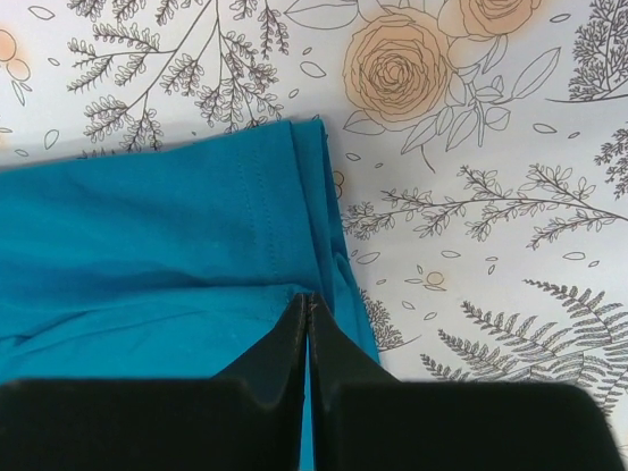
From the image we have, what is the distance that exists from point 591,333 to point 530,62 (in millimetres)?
129

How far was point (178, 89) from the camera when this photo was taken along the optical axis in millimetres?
178

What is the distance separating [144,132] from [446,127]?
124mm

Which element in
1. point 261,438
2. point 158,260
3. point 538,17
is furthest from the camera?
point 158,260

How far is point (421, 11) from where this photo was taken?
0.508ft

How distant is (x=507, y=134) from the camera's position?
6.69 inches

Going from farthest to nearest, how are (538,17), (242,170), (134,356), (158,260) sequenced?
(134,356) > (158,260) > (242,170) > (538,17)

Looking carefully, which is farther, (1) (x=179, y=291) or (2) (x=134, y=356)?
(2) (x=134, y=356)

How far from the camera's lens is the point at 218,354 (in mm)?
239

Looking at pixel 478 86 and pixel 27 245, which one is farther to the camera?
pixel 27 245

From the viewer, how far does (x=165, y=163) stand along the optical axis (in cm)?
18.9

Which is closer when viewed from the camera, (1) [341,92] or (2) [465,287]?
(1) [341,92]

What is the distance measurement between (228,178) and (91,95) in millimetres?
66

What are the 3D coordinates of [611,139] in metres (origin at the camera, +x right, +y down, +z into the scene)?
(0.111, -0.036, 0.166)

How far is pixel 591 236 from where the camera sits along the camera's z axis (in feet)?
0.605

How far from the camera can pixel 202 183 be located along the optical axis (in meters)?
0.190

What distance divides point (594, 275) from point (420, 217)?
0.264 ft

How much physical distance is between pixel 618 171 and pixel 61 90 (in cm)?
22.5

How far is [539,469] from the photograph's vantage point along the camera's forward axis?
0.097 feet

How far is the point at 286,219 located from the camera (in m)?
0.191

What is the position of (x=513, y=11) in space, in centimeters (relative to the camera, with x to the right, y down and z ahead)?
(6.8, -7.6, 15.1)

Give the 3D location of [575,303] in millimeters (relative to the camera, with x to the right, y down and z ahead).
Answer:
(118, 31, 200)

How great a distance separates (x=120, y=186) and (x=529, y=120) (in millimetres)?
169
